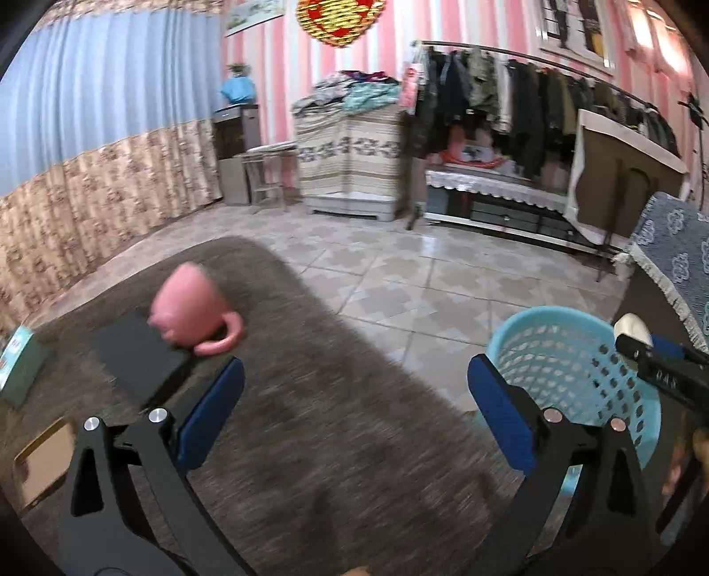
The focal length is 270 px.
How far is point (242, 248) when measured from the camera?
40.7 cm

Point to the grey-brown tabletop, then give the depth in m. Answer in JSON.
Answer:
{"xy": [333, 420], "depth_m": 0.184}

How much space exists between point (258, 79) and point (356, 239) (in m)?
2.016

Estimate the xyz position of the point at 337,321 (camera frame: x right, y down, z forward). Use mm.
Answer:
(-18, 41, 284)

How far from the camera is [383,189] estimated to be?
1.793m

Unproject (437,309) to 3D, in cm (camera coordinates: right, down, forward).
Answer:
(33.8, 11.0, 108.6)

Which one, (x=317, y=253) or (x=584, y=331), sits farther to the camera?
(x=317, y=253)

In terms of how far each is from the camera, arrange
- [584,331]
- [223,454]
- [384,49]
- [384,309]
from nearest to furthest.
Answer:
[223,454], [584,331], [384,309], [384,49]

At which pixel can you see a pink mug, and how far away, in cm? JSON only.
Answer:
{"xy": [194, 310], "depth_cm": 22.3}

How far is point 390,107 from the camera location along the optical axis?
146.8cm

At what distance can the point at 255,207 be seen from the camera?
236.0cm

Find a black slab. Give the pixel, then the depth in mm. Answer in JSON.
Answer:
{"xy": [132, 349], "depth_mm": 211}

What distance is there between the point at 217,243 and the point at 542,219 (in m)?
1.925

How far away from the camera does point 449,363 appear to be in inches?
33.15

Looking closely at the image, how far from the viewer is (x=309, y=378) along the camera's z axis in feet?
0.709

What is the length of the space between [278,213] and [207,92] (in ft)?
5.251

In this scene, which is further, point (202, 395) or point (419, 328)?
point (419, 328)

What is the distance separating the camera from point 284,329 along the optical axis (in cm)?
26.2

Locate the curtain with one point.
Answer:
(89, 89)

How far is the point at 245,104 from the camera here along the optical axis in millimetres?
2022

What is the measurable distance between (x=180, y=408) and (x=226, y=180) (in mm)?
2849
